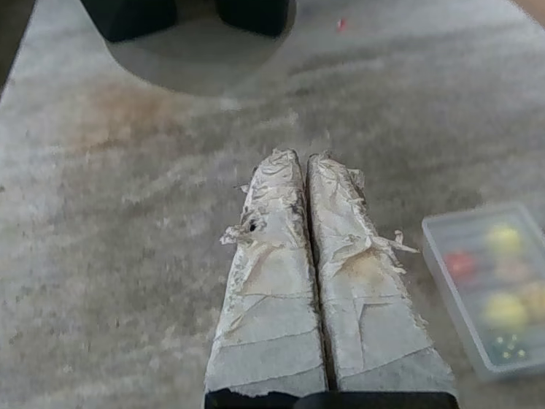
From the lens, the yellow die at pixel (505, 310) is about 0.723 m away.
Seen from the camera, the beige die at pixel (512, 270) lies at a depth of 0.764 m.
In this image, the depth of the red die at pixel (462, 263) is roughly 0.778 m.
